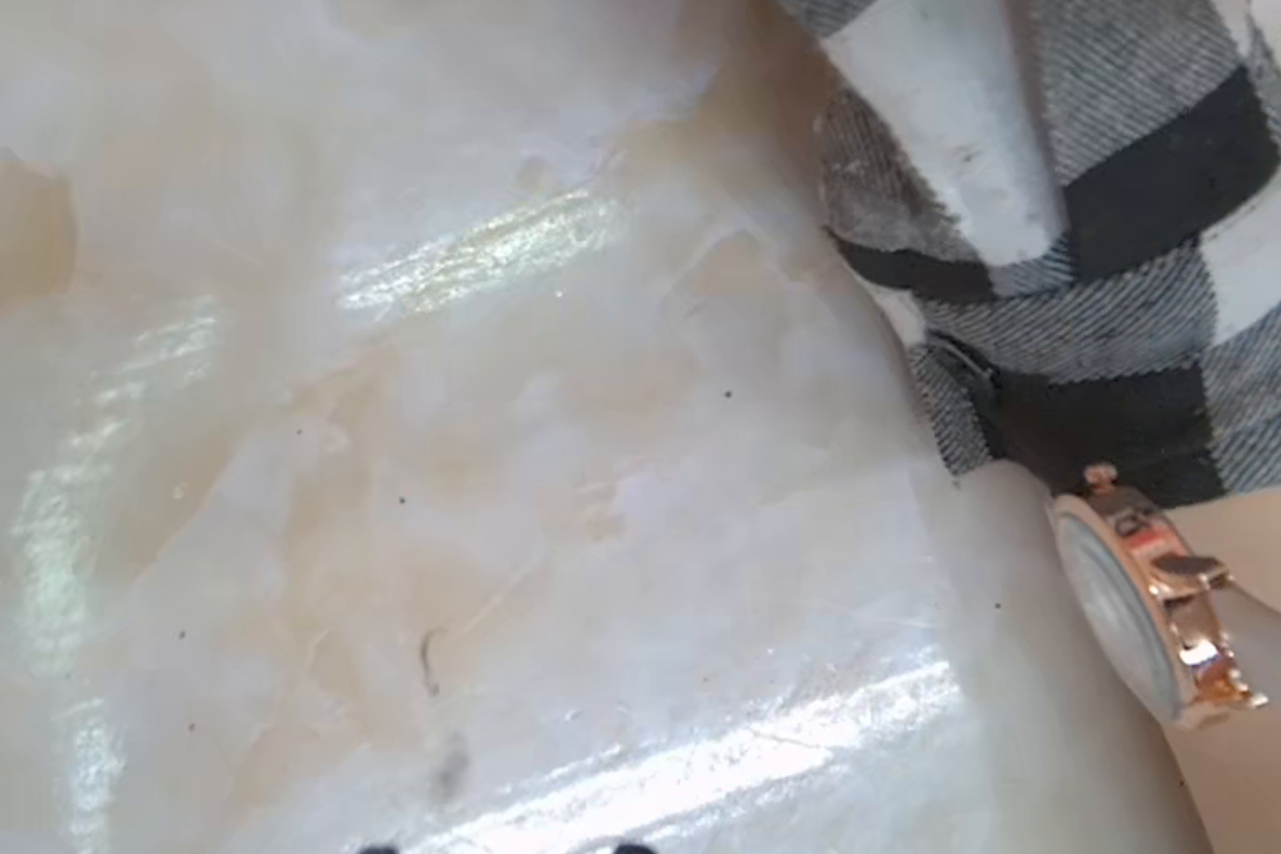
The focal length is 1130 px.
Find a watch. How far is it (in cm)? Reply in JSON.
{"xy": [1141, 585], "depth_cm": 15.6}
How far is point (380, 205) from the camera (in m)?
0.18
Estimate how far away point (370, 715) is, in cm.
17.5
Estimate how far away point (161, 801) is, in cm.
16.9
